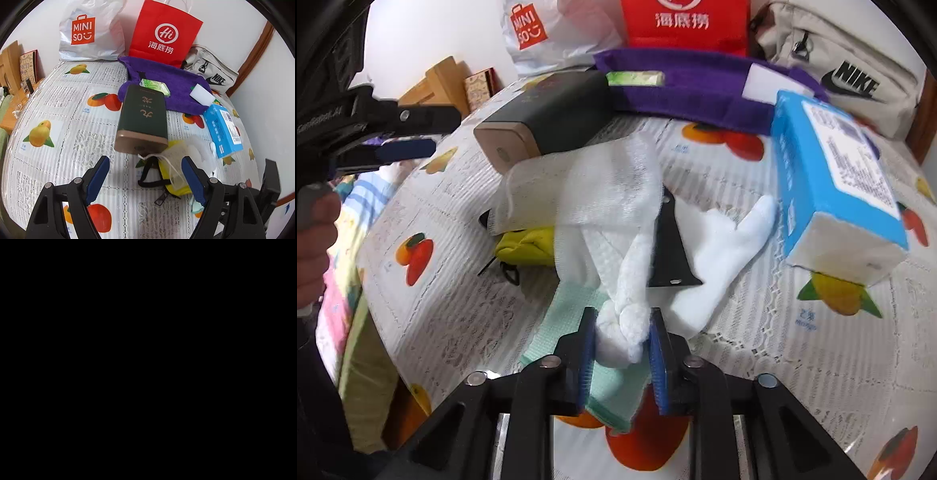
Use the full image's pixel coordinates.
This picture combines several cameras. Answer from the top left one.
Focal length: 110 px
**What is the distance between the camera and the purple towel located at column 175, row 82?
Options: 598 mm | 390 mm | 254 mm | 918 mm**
390 mm

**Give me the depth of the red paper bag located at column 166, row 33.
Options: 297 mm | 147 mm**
297 mm

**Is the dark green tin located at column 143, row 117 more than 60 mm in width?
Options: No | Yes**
Yes

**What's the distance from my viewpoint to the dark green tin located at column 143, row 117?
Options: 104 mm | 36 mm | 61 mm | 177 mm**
177 mm

